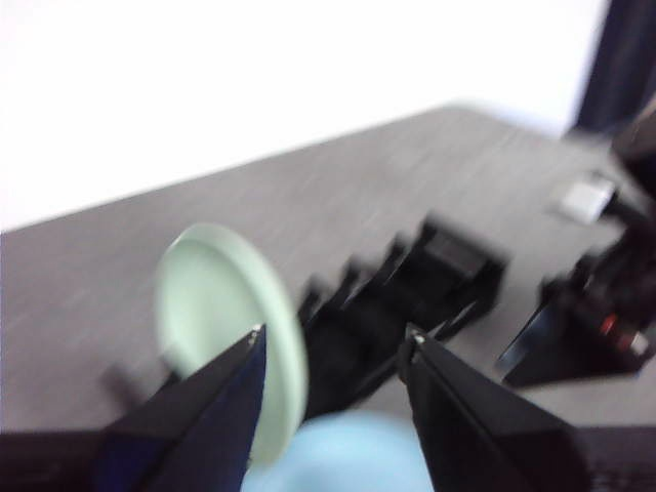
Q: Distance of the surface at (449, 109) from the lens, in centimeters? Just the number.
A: 116.5
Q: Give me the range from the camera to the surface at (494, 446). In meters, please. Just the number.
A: 0.076
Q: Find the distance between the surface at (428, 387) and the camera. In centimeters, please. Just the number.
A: 10.8
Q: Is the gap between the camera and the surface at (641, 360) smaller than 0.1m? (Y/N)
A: N
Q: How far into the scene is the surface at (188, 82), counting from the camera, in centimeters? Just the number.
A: 74.5
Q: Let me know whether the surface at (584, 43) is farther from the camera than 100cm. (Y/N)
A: Y
